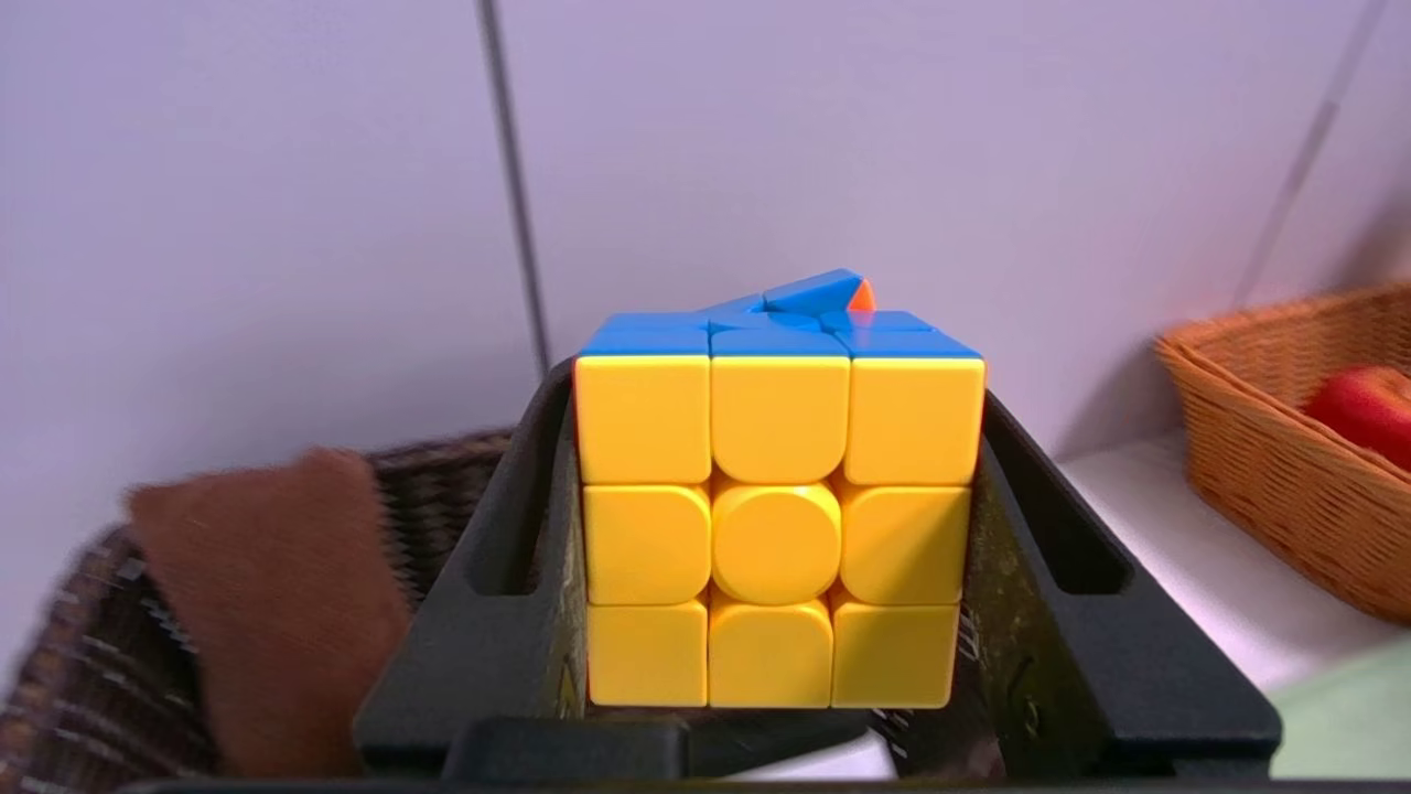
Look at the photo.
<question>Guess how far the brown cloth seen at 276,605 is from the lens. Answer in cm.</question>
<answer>21</answer>
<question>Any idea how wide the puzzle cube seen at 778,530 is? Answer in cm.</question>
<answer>2</answer>
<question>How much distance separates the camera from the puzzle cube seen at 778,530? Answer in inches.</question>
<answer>4</answer>
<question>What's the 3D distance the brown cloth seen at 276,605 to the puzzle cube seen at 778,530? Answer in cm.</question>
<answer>18</answer>
